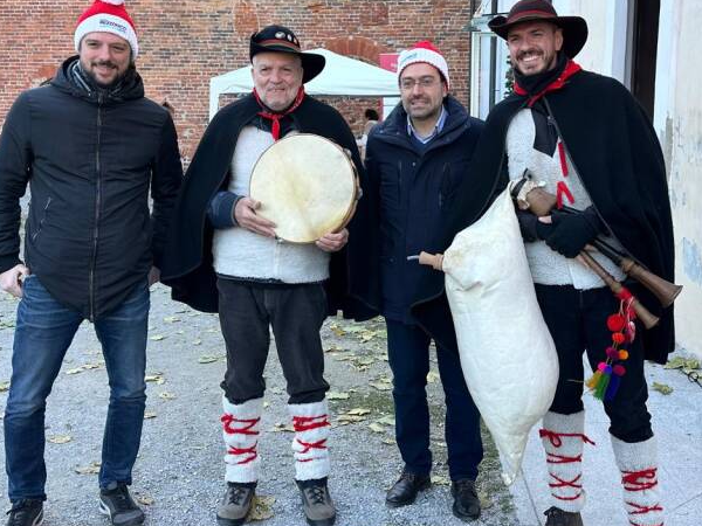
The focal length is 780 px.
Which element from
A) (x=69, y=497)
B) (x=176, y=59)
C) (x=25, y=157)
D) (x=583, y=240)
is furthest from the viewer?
(x=176, y=59)

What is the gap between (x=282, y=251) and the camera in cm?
310

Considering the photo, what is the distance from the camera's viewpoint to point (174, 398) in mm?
4746

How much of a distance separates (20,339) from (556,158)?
6.88 feet

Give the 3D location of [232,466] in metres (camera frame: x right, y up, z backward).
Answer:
(-0.48, -0.83, -3.29)

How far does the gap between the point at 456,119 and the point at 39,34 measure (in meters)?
15.6

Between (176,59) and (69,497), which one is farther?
(176,59)

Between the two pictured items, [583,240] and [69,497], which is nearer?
[583,240]

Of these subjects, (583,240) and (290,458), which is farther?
(290,458)

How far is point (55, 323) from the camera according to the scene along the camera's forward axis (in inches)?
119

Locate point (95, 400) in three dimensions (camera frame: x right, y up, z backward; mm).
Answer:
(-1485, -791, -4666)

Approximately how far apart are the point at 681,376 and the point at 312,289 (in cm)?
273

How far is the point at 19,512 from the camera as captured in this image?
313 centimetres

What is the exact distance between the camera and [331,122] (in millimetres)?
3216

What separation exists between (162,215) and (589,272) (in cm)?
172

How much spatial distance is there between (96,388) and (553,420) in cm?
302

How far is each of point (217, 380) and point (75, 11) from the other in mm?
13697

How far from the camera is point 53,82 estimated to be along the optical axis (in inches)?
117

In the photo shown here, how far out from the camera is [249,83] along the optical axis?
11521mm

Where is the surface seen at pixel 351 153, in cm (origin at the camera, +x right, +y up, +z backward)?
(0, 45, -319)

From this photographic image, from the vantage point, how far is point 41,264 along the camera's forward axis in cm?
297

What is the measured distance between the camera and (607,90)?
2617 mm

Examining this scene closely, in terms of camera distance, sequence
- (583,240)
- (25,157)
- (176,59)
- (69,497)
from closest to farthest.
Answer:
(583,240) → (25,157) → (69,497) → (176,59)
